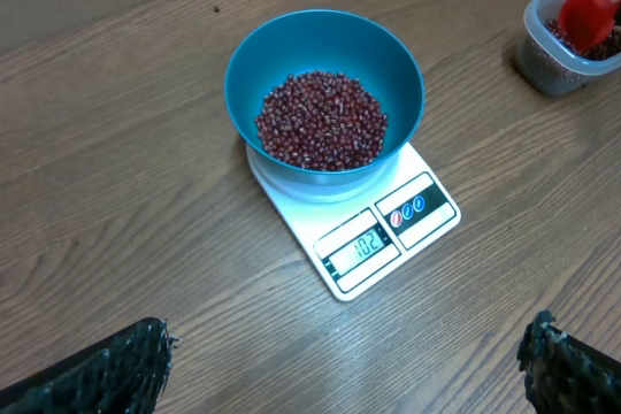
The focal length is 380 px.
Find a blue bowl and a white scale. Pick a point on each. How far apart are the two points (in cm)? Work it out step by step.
Blue bowl: pixel (328, 40), depth ≈ 36.0 cm
White scale: pixel (363, 223), depth ≈ 35.6 cm
Gap across the image ≈ 18.0 cm
Depth gap = 36.0 - 35.6 = 0.4 cm
Straight-line distance = √(gap across the image² + depth gap²) = √(18.0² + 0.4²) = 18.0 cm
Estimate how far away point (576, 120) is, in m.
0.453
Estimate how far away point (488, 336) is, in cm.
35.0
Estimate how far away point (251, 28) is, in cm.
45.6
